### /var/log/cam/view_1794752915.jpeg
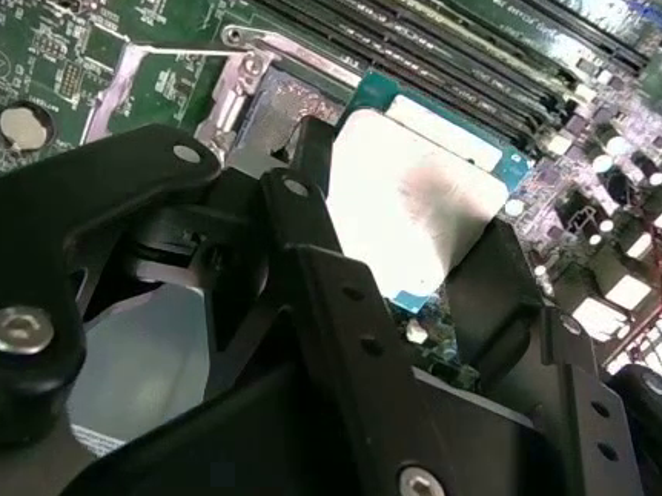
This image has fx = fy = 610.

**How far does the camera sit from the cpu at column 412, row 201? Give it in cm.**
15.4 cm.

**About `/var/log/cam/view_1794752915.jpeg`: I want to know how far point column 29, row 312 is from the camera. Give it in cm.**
6.7 cm.

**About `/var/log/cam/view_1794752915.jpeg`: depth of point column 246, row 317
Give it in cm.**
10.4 cm.

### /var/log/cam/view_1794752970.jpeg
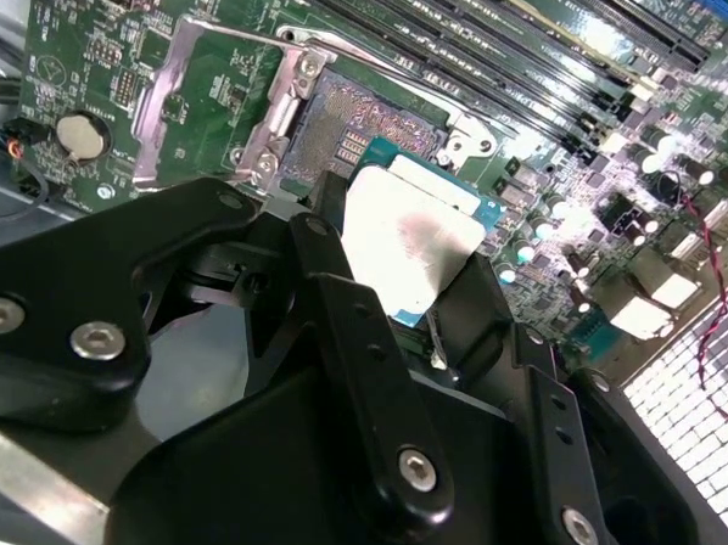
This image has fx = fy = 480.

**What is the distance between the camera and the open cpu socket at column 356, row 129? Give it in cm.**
20.8 cm.

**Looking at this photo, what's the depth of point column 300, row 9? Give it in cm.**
18.6 cm.

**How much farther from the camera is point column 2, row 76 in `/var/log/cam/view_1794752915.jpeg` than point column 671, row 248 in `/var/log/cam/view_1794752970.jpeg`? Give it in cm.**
4.1 cm.

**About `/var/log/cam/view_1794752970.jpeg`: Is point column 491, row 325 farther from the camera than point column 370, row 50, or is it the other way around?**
Point column 370, row 50.

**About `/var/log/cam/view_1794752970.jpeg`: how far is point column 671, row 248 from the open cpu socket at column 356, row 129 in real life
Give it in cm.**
15.5 cm.

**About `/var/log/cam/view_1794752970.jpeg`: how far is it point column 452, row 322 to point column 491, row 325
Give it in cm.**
2.1 cm.

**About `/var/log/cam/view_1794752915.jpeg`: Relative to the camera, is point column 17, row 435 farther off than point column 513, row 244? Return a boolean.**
False

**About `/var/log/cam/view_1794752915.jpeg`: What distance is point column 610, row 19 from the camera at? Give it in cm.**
22.9 cm.

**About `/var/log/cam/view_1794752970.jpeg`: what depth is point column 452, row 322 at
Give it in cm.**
15.1 cm.

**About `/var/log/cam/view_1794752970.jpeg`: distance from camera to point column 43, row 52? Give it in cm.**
19.9 cm.

